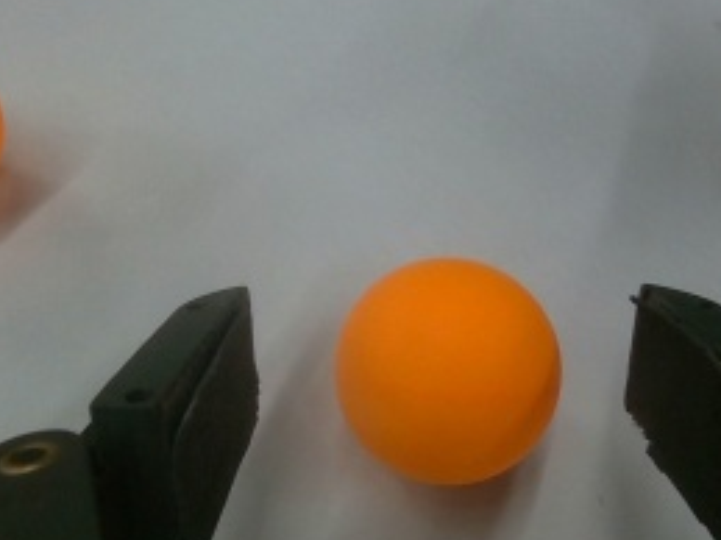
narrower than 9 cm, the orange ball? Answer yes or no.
Yes
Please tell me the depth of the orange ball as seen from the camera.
9.2 cm
